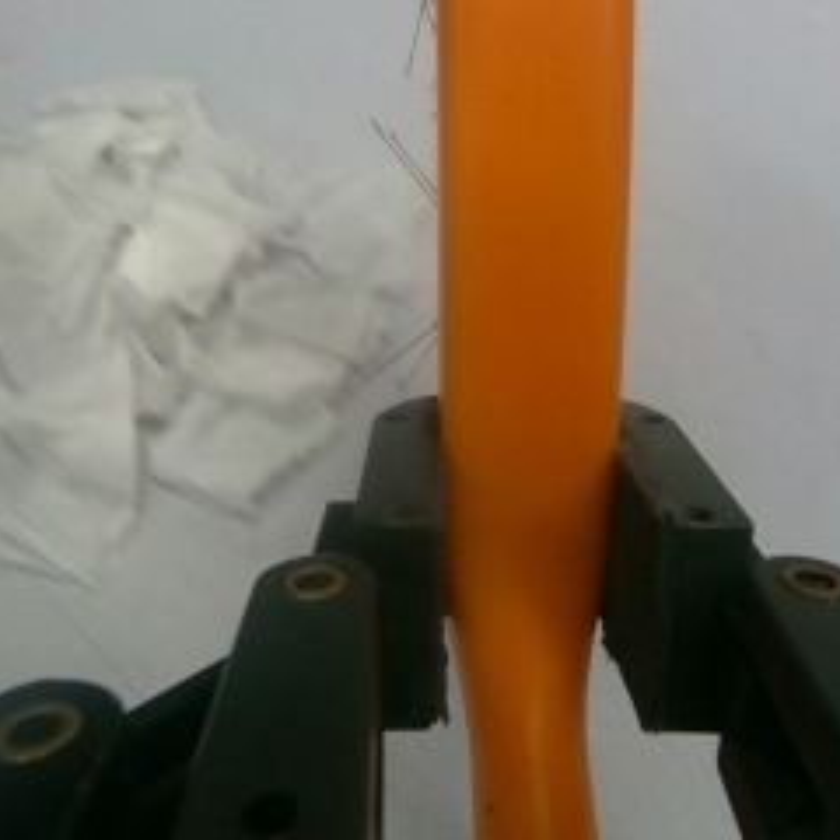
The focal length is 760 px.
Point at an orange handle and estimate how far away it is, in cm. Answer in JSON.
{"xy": [537, 54], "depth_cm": 8.0}
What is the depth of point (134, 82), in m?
0.278
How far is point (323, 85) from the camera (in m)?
0.272
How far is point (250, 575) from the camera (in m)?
0.192
